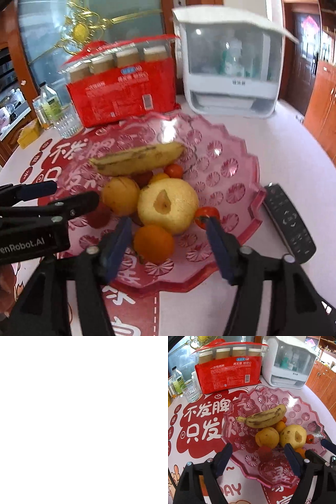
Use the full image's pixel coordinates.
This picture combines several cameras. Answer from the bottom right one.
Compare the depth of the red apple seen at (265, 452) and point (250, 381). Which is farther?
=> That's point (250, 381).
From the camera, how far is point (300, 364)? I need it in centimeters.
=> 27.7 centimeters.
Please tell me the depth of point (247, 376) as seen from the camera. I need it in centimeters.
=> I'd estimate 32.1 centimeters.
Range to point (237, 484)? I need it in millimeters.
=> Estimated at 141 millimeters.
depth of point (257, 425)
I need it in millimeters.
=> The depth is 164 millimeters.
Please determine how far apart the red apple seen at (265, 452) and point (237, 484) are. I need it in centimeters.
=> Roughly 10.9 centimeters in a straight line.
